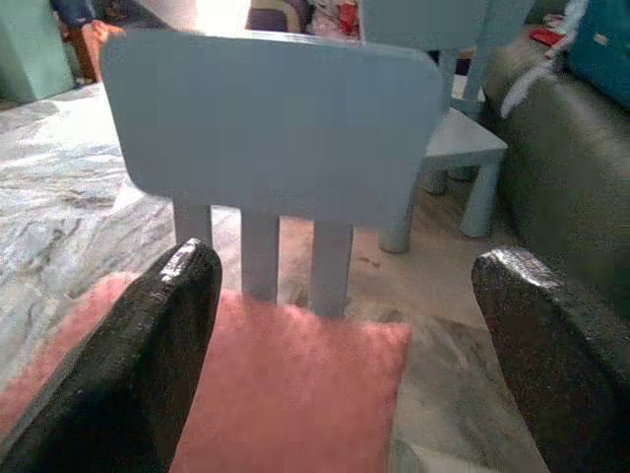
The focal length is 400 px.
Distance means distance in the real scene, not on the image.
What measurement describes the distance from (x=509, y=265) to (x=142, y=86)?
0.45 metres

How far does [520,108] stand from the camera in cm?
105.9

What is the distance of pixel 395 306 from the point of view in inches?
38.38

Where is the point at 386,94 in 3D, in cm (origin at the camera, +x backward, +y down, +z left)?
(-38.5, -13.1, -6.7)

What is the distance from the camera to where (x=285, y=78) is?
0.40m

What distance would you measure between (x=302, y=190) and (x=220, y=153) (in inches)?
3.94

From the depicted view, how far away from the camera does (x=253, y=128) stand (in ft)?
1.40

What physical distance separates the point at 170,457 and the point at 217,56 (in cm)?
40.1

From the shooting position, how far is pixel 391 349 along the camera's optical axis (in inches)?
17.10

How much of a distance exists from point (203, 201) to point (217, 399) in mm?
225

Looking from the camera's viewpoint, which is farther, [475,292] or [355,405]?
[355,405]

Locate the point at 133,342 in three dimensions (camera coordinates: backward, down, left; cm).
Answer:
(-6.1, 1.7, 2.8)

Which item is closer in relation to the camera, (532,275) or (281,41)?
(532,275)

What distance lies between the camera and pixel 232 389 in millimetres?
381

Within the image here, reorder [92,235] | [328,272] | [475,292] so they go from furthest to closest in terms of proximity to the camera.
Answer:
[92,235] → [328,272] → [475,292]

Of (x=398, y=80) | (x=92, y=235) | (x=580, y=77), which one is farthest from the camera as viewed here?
(x=92, y=235)

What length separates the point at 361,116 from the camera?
39.8cm

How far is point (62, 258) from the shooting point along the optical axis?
1.11 meters

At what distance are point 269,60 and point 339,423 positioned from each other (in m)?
0.35

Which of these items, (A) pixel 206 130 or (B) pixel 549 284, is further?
(A) pixel 206 130

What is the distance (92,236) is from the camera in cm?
119.2

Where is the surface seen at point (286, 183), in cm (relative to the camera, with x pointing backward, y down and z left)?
(-44.5, -5.2, 3.2)

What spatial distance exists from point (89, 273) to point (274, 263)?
79.3cm
